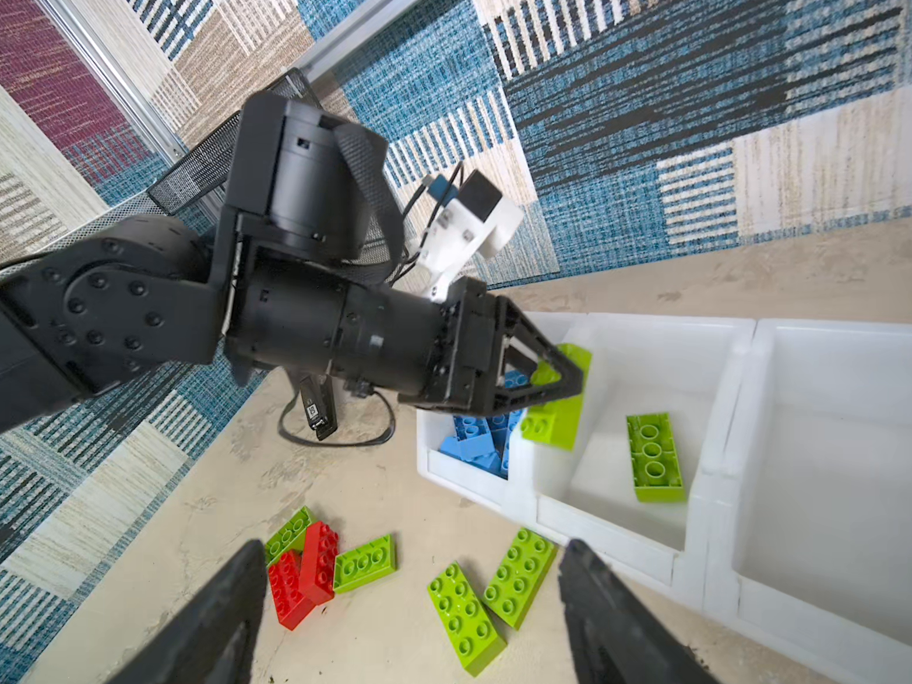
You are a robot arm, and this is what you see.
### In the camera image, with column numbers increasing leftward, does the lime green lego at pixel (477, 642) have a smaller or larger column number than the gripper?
smaller

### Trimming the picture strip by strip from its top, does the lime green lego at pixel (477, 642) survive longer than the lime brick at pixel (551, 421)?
yes

